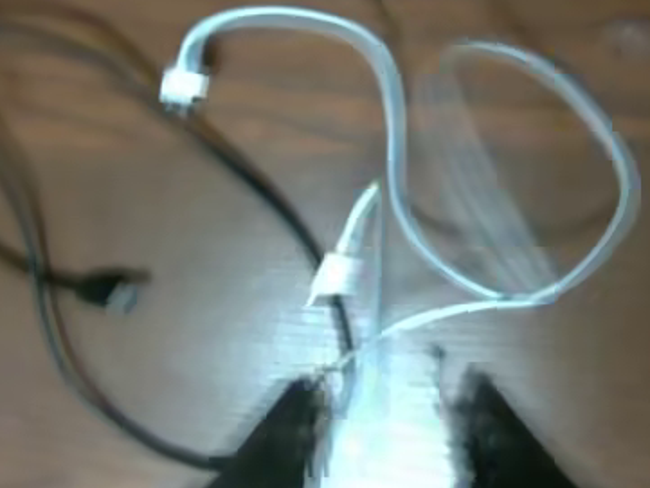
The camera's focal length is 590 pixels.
From the viewpoint of this photo, point <530, 101> is 22.9 centimetres away.
From the viewpoint of this photo, point <496, 108> is 23.3 centimetres away.
From the viewpoint of this photo, the small plug at <116, 287> is 29.8 centimetres away.
From the viewpoint of this photo, point <189, 458> is 31.3 centimetres away.
From the viewpoint of this photo, point <62, 69> is 27.6 centimetres away.
From the viewpoint of this photo, point <553, 65> is 22.3 centimetres away.
Point <94, 182> sits 28.7 centimetres from the camera.
The range from the camera to point <553, 371> is 25.4 centimetres.
